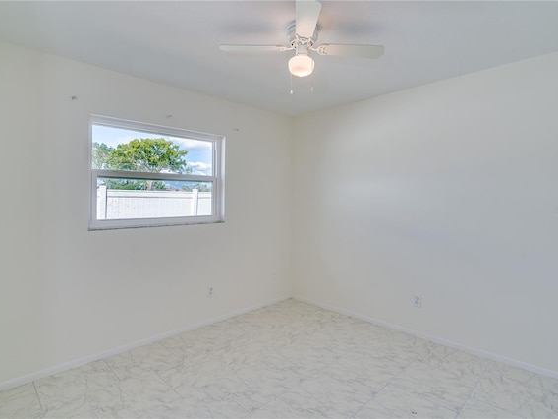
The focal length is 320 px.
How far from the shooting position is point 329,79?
9.59 ft

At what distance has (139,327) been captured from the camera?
2913 mm

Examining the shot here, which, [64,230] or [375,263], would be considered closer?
[64,230]

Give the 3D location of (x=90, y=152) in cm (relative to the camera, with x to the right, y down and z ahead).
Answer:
(-157, -47, 265)

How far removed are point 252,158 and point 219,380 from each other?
241 centimetres

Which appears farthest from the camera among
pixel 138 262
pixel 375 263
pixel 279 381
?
pixel 375 263

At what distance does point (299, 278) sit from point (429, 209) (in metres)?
1.94

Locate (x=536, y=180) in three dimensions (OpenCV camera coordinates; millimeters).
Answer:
(2019, -227, 2520)

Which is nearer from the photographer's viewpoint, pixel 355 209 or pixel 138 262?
pixel 138 262

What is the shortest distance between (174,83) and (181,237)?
58.6 inches

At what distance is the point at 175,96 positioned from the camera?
10.3ft

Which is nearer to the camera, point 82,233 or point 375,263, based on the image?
point 82,233

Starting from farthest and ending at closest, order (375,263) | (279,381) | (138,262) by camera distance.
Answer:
1. (375,263)
2. (138,262)
3. (279,381)

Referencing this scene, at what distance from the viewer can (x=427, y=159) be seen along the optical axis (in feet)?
10.2

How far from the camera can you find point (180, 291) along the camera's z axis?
3.20 meters

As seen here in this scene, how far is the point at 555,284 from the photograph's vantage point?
8.06ft

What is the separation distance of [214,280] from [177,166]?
4.23ft

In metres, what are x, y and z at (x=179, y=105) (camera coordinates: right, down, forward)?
(-0.99, -1.03, 3.16)

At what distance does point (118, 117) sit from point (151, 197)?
0.77 m

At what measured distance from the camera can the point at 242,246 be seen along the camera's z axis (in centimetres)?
378

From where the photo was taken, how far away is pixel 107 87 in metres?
2.69

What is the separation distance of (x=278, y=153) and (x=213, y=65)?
1703 millimetres

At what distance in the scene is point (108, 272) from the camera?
2726 millimetres
